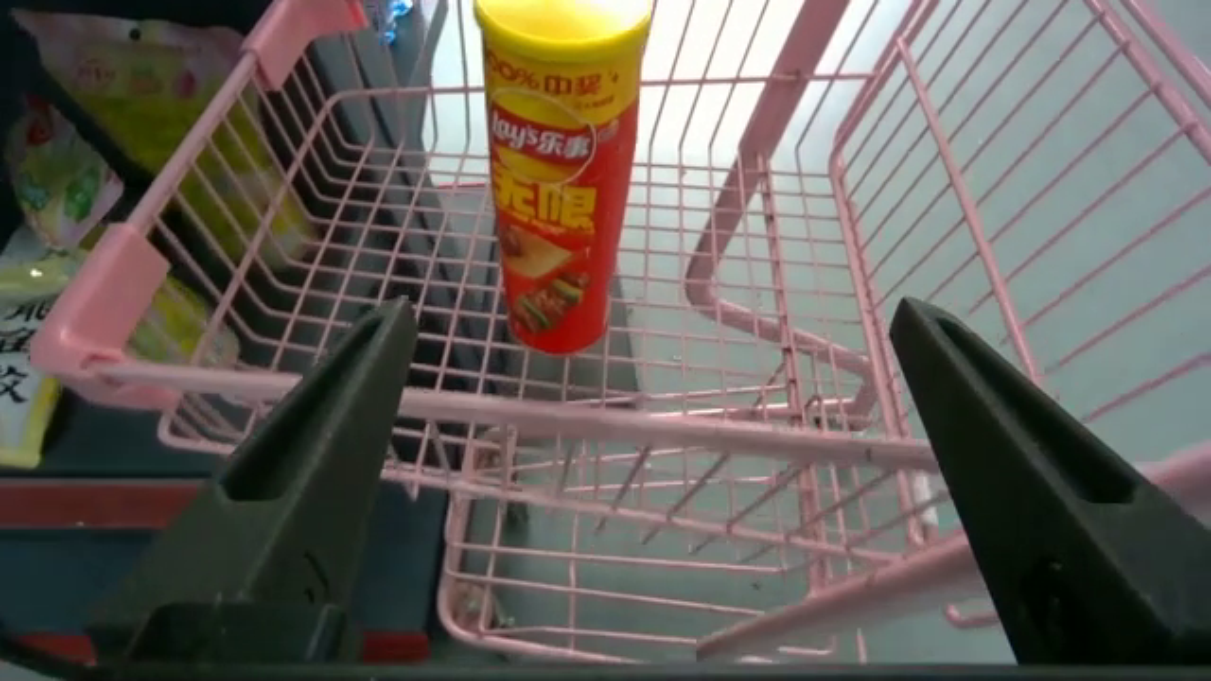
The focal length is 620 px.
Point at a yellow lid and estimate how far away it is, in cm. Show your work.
Pixel: (557, 29)
Edge pixels: (483, 30), (646, 30)
Span in the image = 646 − 483 = 163 px
True span ≈ 5.8 cm
Distance from the camera = focal length × true span / span in the image = 620 × 5.8 / 163 = 22.1 cm
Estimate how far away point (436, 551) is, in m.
0.743
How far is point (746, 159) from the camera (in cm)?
54.6
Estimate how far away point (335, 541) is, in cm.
8.7
